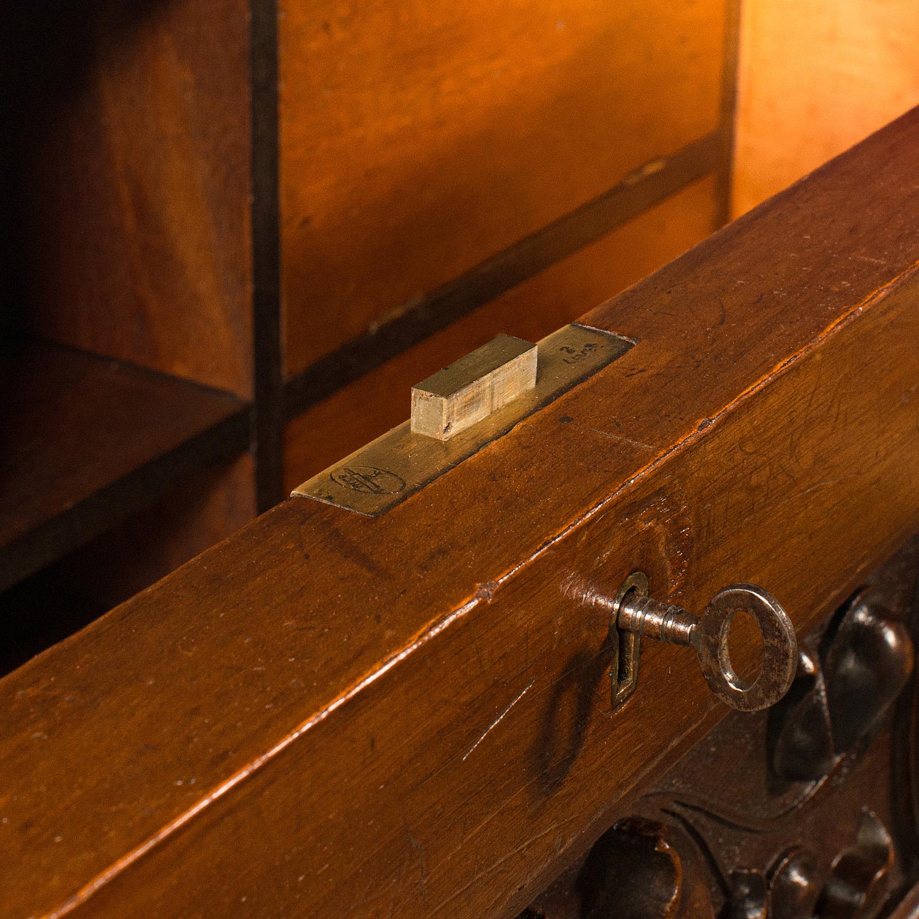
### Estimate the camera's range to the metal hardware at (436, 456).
Estimated at 13.7 inches.

